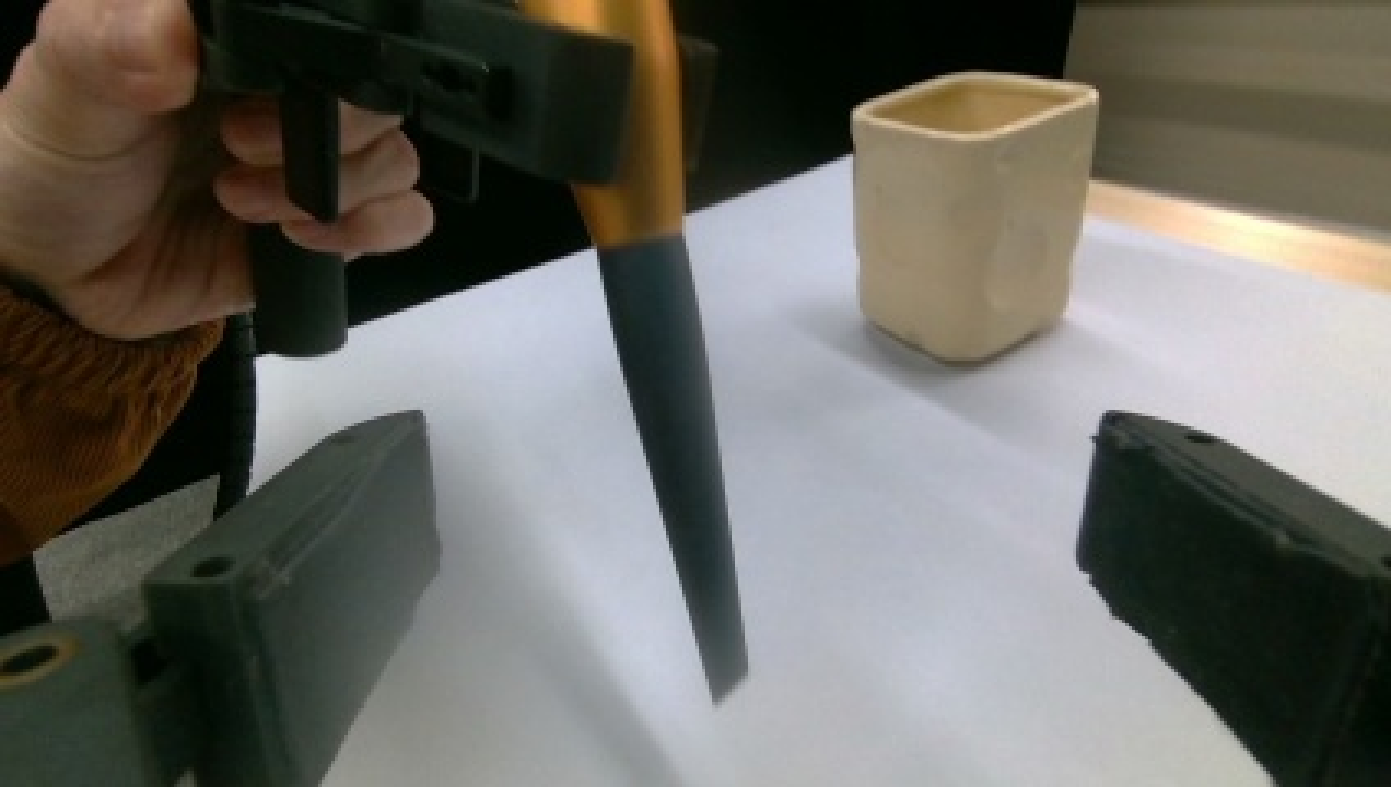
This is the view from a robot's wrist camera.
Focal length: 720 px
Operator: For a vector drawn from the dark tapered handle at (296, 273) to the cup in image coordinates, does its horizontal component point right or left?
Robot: Right.
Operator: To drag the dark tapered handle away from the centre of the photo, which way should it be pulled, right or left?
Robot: Left.
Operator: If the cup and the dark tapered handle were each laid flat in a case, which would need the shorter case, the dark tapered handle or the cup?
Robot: The dark tapered handle.
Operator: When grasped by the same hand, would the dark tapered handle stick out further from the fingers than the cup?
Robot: No.
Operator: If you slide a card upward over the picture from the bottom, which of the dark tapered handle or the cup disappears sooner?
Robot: The dark tapered handle.
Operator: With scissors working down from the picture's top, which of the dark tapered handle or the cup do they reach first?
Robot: The cup.
